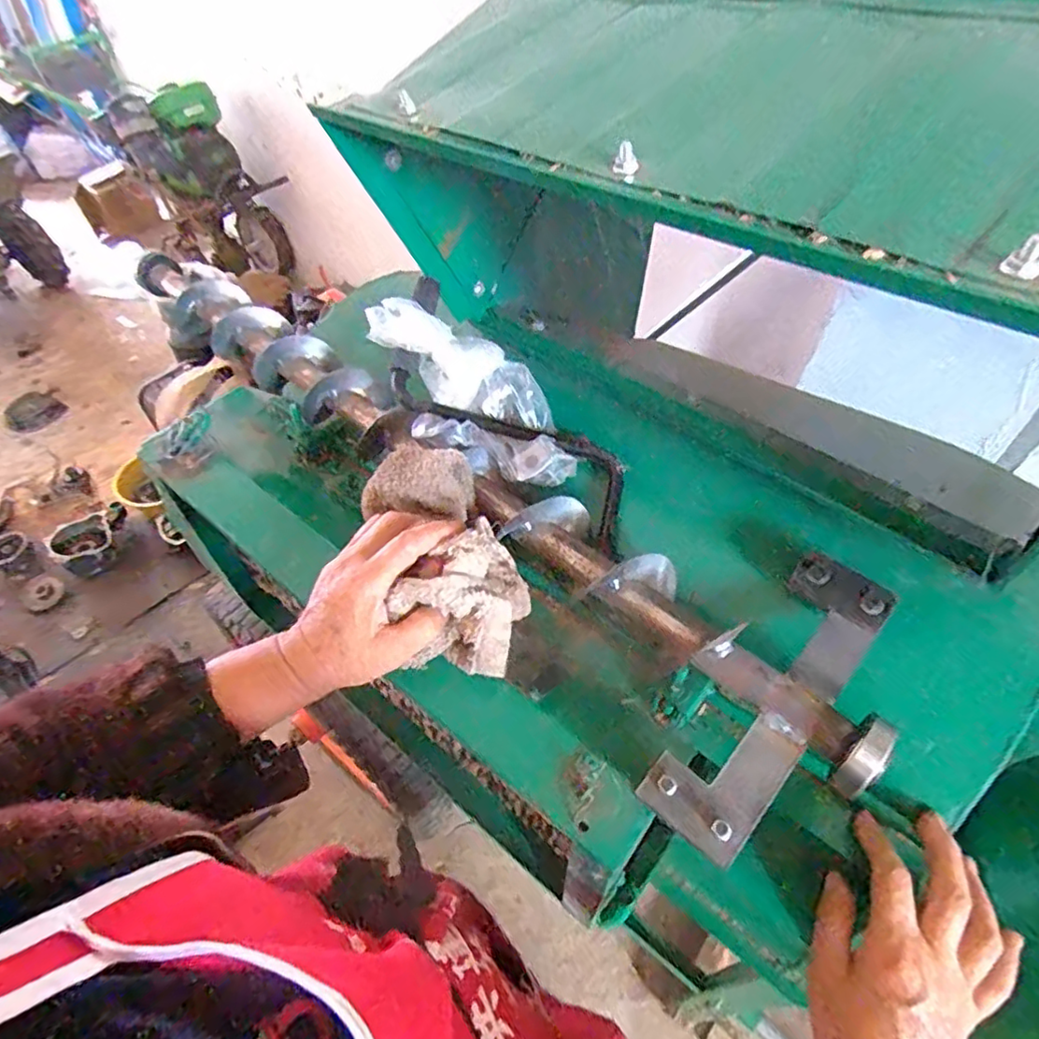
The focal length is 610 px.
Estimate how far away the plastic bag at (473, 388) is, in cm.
50.5
